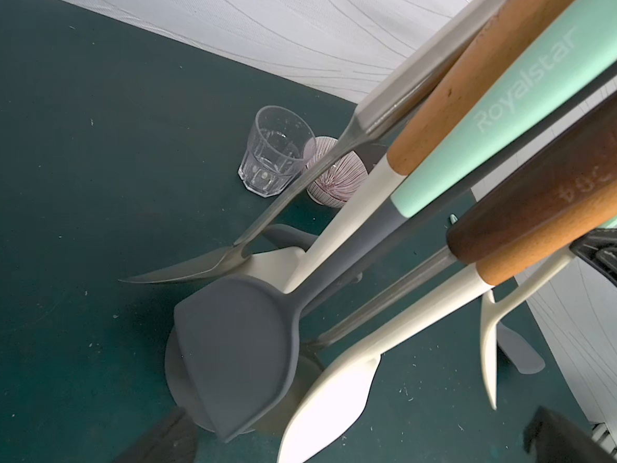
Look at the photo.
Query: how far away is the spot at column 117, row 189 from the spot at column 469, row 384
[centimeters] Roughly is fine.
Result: approximately 52 cm
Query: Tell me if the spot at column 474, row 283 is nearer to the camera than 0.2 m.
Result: yes
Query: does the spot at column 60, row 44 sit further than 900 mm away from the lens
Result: no
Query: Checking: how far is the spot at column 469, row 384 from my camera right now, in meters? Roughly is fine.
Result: approximately 0.50 m
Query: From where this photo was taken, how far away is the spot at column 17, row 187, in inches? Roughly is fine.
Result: approximately 14 in
